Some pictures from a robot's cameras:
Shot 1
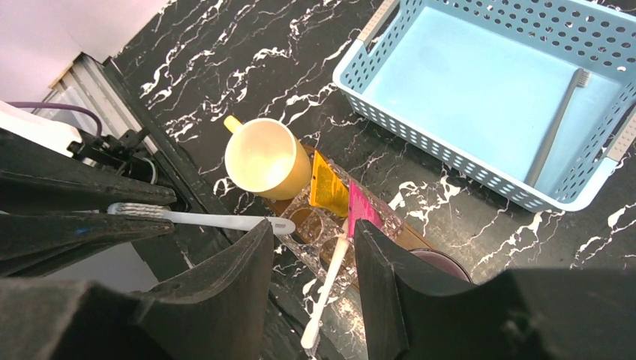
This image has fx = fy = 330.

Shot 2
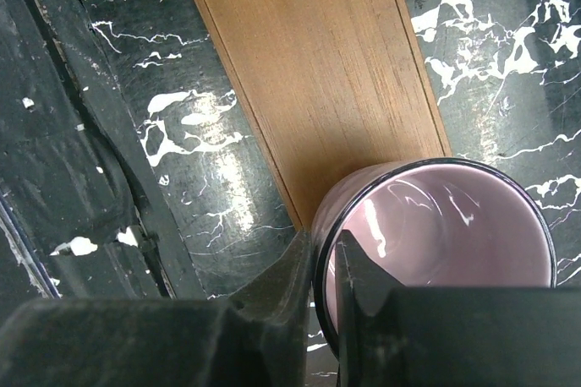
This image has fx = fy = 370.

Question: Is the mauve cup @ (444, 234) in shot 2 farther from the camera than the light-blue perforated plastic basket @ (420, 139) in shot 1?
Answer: No

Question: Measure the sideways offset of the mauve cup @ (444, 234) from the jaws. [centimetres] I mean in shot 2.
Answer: Right 6 centimetres

